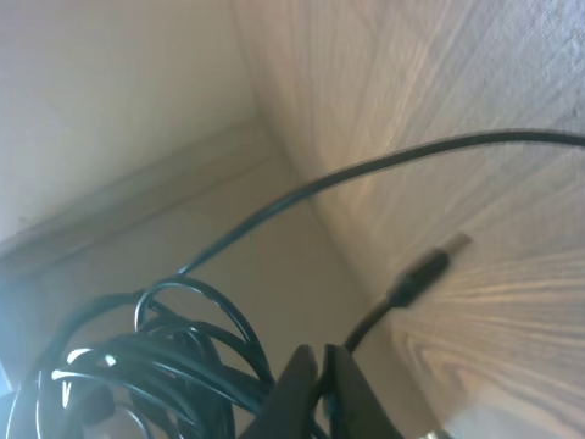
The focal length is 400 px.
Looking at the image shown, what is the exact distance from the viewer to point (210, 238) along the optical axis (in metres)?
0.88

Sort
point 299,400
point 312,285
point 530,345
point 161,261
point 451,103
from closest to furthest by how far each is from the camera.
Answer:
point 299,400 → point 451,103 → point 530,345 → point 312,285 → point 161,261

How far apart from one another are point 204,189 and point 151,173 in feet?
0.40

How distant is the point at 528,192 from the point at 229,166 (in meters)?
0.77

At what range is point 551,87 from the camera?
0.15m

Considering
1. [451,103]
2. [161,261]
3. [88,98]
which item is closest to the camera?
[451,103]

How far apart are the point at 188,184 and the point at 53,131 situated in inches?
11.37

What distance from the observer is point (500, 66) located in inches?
6.86

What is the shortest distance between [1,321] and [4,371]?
10.8 cm

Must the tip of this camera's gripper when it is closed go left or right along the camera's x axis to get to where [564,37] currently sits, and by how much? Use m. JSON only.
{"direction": "right", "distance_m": 0.094}

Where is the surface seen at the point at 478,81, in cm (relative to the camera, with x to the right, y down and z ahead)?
(9.5, -7.0, 19.3)

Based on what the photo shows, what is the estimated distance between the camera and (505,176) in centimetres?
20.9

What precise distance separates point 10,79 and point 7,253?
523mm

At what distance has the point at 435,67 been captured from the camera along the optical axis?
0.722 feet

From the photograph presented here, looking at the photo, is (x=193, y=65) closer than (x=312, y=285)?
Yes

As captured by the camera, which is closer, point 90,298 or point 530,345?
point 530,345

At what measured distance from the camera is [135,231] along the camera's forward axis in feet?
2.98

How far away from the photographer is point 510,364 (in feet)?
1.05

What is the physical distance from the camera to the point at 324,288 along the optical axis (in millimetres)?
829

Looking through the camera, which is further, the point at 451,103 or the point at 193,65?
the point at 193,65

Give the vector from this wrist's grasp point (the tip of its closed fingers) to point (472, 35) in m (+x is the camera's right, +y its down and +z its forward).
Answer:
(0.079, -0.123, 0.087)

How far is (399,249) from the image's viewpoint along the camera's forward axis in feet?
1.47

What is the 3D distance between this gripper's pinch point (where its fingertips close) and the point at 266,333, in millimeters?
759

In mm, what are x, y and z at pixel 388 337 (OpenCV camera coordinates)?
(197, 241, 795)

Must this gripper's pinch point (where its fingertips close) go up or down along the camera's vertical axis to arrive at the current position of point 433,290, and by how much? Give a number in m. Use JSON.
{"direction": "down", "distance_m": 0.042}

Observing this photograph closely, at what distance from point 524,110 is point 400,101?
4.49 inches

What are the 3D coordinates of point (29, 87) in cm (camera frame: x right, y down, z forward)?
(-37.4, -18.9, 59.2)
